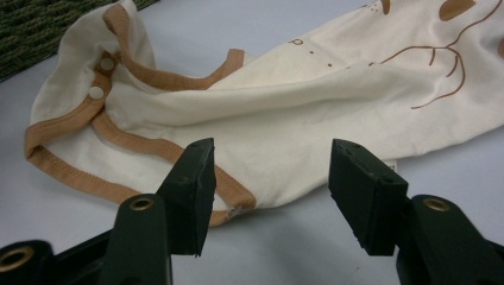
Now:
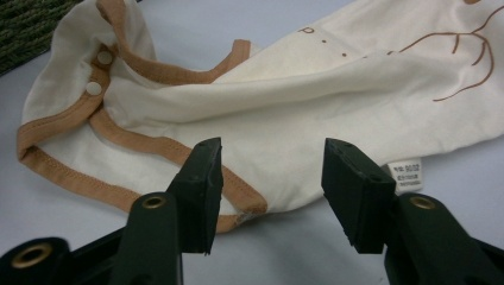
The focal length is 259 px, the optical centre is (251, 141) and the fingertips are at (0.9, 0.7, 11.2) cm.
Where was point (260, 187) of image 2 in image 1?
[250, 185]
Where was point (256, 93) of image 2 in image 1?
[248, 99]
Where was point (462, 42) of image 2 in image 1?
[438, 55]
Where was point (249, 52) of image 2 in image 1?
[242, 61]
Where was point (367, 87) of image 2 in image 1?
[351, 95]
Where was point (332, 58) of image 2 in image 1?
[318, 68]
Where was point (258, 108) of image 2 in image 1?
[250, 113]
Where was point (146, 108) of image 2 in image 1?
[146, 112]
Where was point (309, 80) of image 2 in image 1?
[297, 87]
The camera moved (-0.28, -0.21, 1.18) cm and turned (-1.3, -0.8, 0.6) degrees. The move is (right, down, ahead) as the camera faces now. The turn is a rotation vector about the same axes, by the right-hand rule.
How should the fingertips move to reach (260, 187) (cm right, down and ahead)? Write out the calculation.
Same point in image 1: (250, 185)
Lens distortion: small
Without the rotation = (250, 185) rotated by (1.3, 0.8, -0.6) degrees = (254, 179)
Shift in y = 179 − 187 = -8 px, too small to triangulate
Depth by eye ≈ 13.2 cm
Right of the camera = (x − centre x) × depth ÷ focal length = (260 − 251) × 13.2 ÷ 259 = 0.5 cm
Down from the camera = (y − centre y) × depth ÷ focal length = (187 − 141) × 13.2 ÷ 259 = 2.3 cm
Offset = (right, down, depth) − fingertips = (0.5, 2.3, 13.2) − (0.9, 0.7, 11.2) = (-0.4, 1.6, 2.0) cm
If I closed now, would that point be between the fingertips? no
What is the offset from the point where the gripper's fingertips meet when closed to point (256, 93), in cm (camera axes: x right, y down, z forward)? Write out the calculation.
Same point in image 1: (248, 99)
Lens distortion: small
Without the rotation = (248, 99) rotated by (1.3, 0.8, -0.6) degrees = (251, 93)
Shift in x = 251 − 256 = -5 px, too small to triangulate
Depth by eye ≈ 14.2 cm
Right of the camera = (x − centre x) × depth ÷ focal length = (256 − 251) × 14.2 ÷ 259 = 0.3 cm
Down from the camera = (y − centre y) × depth ÷ focal length = (93 − 141) × 14.2 ÷ 259 = -2.6 cm
Offset = (right, down, depth) − fingertips = (0.3, -2.6, 14.2) − (0.9, 0.7, 11.2) = (-0.6, -3.3, 3.0) cm
If I closed now, would that point be between the fingertips? no
